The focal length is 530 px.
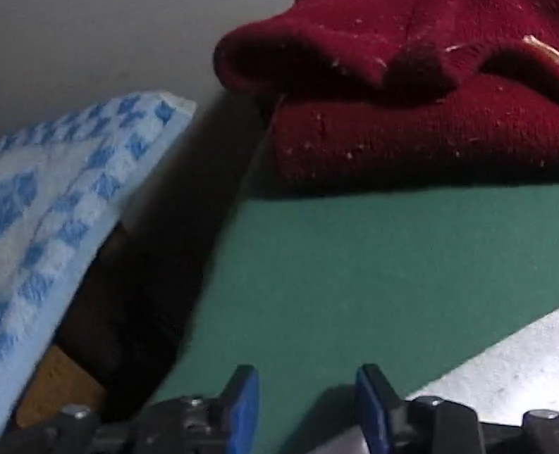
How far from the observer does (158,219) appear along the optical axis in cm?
59.0

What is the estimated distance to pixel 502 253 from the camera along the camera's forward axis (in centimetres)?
19.0

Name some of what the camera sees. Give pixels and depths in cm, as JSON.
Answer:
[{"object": "folded maroon sweater", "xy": [526, 92], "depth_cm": 20.2}, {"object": "blue patterned towel", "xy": [12, 261], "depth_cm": 33.0}]

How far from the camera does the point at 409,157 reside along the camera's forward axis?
0.216 m

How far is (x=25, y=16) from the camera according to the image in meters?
0.472

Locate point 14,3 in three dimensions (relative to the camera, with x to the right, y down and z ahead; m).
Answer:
(-0.278, -0.234, 0.463)

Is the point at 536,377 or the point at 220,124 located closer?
the point at 536,377

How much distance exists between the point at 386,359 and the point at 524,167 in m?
0.102

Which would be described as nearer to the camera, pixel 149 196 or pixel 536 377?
pixel 536 377

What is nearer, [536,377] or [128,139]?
[536,377]

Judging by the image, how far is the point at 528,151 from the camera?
0.648 ft

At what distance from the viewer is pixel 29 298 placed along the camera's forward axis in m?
0.294

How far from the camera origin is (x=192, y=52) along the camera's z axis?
0.465 m

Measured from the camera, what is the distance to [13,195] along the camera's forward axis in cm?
38.6

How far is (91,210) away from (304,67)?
0.190 meters

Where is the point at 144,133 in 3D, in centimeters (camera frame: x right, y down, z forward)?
(-10.6, -7.4, 39.8)

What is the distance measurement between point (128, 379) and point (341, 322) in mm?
347

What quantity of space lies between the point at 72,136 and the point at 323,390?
339 mm
